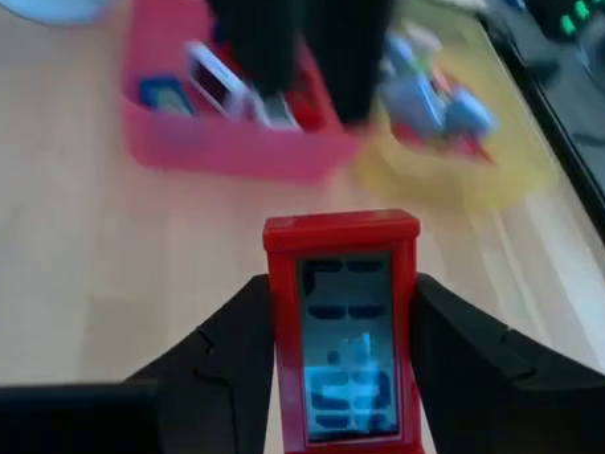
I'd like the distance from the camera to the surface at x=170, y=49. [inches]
16 in
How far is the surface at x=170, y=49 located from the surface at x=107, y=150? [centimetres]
14 cm
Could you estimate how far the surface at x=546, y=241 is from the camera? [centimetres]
45 cm
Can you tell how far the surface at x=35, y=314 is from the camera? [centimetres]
25 cm
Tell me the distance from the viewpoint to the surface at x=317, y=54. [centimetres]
15 cm
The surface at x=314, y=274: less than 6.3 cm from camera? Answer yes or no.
no
